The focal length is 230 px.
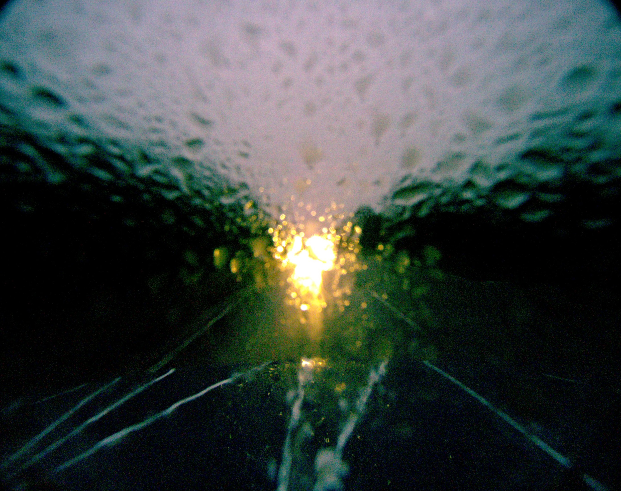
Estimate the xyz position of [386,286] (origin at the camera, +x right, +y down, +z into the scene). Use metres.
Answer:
(2.80, 1.51, 8.40)

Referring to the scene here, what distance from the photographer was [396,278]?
10.0 meters

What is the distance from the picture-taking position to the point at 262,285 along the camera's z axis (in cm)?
943

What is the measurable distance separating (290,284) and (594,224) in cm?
1318

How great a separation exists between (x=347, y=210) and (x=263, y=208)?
1666 inches

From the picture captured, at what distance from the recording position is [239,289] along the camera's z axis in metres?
8.72

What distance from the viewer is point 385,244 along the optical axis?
30.9 meters

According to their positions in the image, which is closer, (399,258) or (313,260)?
(399,258)

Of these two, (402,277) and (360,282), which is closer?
(360,282)

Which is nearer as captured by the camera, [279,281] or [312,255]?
[279,281]

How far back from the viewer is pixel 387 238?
30434 millimetres

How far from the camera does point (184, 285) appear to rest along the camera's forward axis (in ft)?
36.4

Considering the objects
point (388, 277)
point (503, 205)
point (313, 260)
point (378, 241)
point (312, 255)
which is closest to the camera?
point (388, 277)

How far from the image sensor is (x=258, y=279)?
35.3 ft

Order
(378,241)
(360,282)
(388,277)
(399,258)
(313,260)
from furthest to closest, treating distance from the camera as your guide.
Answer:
(378,241) → (313,260) → (399,258) → (388,277) → (360,282)

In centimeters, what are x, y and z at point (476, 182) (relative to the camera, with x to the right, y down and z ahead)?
(1252, -470, 1730)

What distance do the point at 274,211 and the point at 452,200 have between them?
37949 millimetres

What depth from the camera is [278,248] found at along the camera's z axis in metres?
49.4

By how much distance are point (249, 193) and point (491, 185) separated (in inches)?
1158

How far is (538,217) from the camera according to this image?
37.4 feet

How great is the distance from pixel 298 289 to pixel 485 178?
694 inches

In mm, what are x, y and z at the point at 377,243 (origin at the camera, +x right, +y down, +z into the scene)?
(10035, -295, 34592)

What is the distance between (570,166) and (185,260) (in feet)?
64.4
